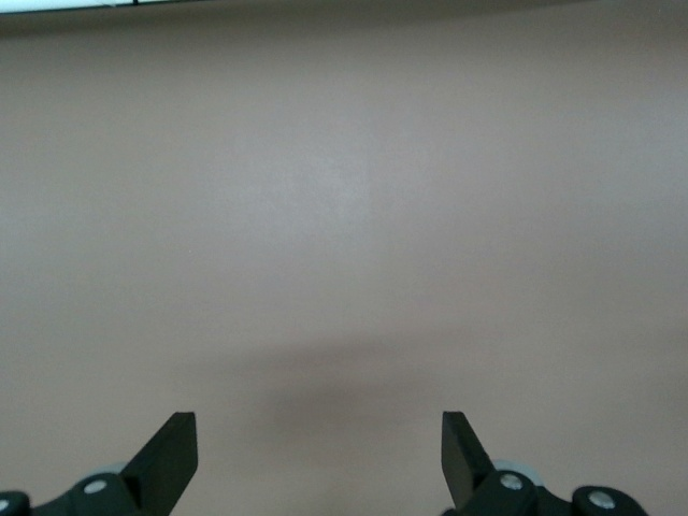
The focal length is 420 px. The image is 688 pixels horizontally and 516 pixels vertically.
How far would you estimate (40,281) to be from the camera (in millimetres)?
571

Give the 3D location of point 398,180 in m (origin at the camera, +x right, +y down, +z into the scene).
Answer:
(0.069, -0.113, 0.568)

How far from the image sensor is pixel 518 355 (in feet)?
1.936

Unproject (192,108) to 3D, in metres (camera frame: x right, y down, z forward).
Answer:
(-0.210, -0.210, 0.562)

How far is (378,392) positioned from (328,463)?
12.6cm

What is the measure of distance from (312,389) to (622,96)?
1.959ft

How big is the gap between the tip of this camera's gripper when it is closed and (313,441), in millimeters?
472

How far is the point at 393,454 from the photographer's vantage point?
23.46 inches

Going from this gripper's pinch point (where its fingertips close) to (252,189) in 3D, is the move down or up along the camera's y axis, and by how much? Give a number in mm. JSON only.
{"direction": "up", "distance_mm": 161}

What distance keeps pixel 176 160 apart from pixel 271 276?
20.3cm

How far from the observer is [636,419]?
1.957ft

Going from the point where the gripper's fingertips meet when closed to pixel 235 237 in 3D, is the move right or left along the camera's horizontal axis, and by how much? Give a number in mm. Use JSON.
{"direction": "left", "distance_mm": 142}

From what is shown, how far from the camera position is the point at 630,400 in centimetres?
59.6

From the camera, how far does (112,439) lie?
58.3 cm

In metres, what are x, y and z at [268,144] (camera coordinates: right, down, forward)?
(-0.107, -0.160, 0.564)

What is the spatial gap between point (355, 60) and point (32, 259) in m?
0.521

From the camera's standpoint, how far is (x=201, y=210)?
56.7cm

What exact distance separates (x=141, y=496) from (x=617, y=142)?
2.217 ft

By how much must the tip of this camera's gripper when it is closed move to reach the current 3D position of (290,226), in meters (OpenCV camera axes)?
(-0.067, -0.112, 0.405)

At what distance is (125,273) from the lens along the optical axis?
57.0cm

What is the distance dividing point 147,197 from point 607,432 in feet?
2.396

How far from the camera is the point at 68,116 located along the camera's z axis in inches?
22.09
